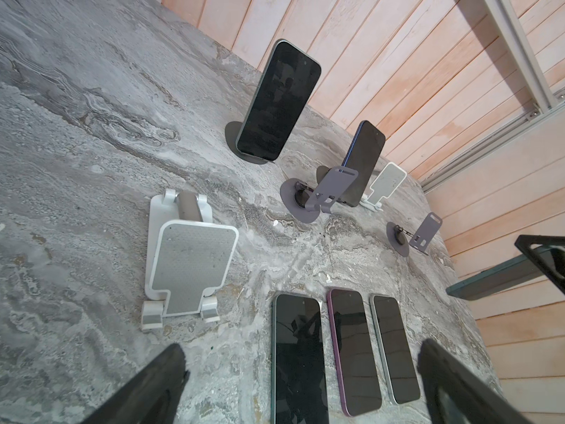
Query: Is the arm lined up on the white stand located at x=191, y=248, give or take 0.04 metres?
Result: nope
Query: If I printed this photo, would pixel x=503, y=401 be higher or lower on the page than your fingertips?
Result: Pixel x=503, y=401 is lower in the photo.
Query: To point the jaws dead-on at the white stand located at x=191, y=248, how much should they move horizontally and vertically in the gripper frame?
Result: Move 9.2 centimetres to the left and 2.5 centimetres down.
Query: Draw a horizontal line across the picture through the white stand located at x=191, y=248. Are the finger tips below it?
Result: Yep.
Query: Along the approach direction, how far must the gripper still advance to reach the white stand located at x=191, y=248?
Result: It's 11.2 centimetres.
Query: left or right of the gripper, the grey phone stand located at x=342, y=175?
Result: Right for the grey phone stand located at x=342, y=175.
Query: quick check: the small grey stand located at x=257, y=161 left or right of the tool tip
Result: Left, that's it.
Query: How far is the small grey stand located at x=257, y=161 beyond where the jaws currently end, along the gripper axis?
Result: About 34.1 centimetres, forward only.
